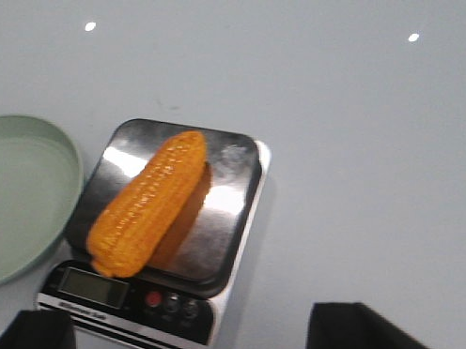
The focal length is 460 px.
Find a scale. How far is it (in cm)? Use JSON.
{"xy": [163, 311], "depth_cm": 33.9}
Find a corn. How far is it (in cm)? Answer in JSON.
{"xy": [125, 234], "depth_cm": 31.7}
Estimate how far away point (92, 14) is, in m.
0.599
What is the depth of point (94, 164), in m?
0.458
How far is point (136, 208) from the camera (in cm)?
32.7
